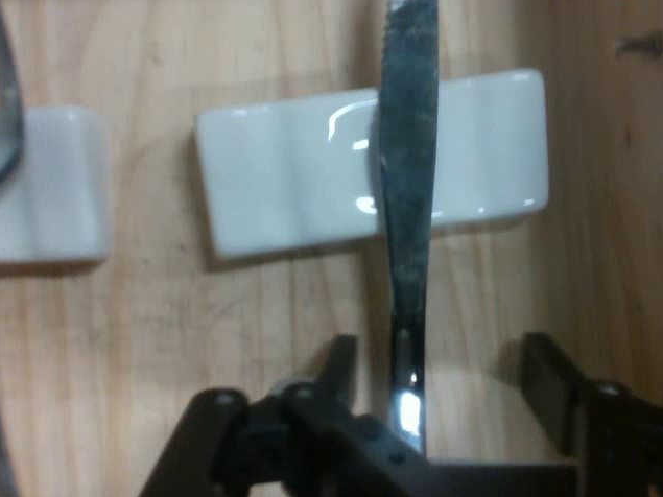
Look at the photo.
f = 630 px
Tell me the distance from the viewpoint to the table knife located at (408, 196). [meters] 0.182 meters.
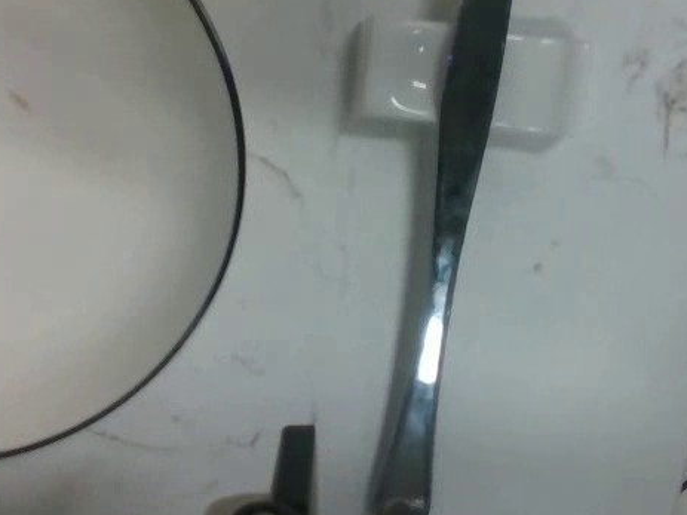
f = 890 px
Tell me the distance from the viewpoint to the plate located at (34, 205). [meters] 0.283 meters.
